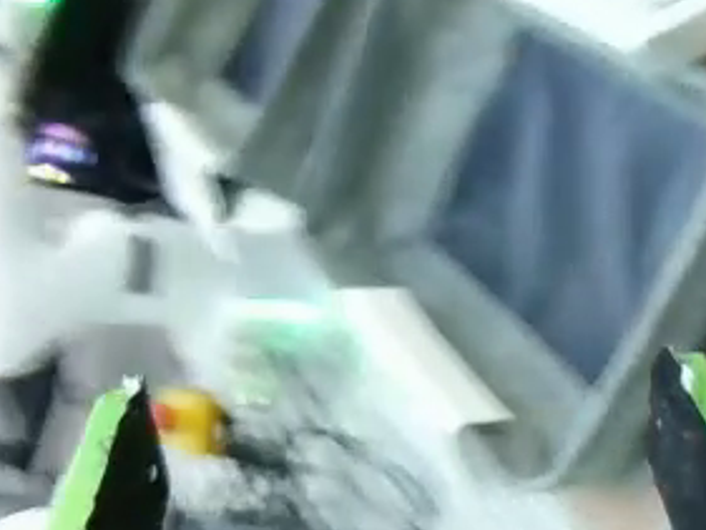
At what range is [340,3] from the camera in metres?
0.581

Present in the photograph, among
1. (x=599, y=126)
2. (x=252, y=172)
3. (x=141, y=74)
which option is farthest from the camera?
(x=141, y=74)

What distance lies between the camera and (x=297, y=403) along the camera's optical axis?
36.16 inches

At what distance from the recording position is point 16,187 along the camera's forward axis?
0.776 m

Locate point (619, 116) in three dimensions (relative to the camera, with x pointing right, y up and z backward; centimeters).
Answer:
(15.3, 8.4, -50.5)

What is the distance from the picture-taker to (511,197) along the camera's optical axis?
1.857 ft

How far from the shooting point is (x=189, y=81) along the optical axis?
0.833 metres

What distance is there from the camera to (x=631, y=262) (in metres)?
0.489

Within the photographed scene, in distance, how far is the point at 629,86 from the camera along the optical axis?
0.500 meters

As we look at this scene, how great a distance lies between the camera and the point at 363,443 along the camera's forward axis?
33.26 inches

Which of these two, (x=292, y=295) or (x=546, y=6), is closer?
(x=546, y=6)

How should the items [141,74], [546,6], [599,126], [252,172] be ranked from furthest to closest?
[141,74] → [252,172] → [599,126] → [546,6]

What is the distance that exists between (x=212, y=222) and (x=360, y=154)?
0.618ft

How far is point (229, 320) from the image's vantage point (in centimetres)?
91.0

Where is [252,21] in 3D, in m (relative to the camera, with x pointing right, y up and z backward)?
(-0.094, 0.225, -0.824)

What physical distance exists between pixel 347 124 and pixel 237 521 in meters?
0.557

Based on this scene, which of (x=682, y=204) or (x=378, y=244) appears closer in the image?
(x=682, y=204)

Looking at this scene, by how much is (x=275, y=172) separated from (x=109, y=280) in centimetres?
27.2

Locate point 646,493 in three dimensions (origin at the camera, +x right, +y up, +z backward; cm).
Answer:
(15.7, -12.5, -46.6)

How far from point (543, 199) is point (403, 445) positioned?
0.329m

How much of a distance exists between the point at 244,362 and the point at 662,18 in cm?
64.1

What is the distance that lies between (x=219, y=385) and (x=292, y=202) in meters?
0.390

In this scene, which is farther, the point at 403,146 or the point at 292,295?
the point at 292,295
